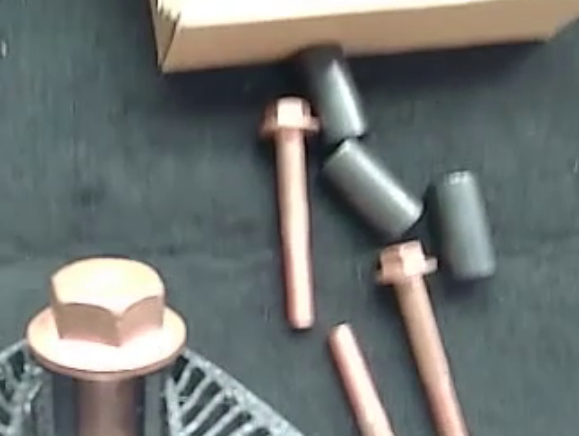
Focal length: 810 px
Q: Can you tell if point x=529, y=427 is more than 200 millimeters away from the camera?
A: Yes.
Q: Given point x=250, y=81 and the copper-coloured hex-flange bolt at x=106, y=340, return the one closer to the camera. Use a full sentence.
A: Between point x=250, y=81 and the copper-coloured hex-flange bolt at x=106, y=340, the one that comes first in depth is the copper-coloured hex-flange bolt at x=106, y=340.
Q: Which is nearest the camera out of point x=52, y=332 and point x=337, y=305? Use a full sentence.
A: Checking point x=52, y=332 against point x=337, y=305, the one with less depth is point x=52, y=332.
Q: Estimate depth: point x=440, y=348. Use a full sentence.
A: By my estimate, point x=440, y=348 is 279 millimeters from the camera.
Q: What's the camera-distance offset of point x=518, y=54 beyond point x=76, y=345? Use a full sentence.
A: Point x=518, y=54 sits deeper in the scene than point x=76, y=345, by 217 millimeters.
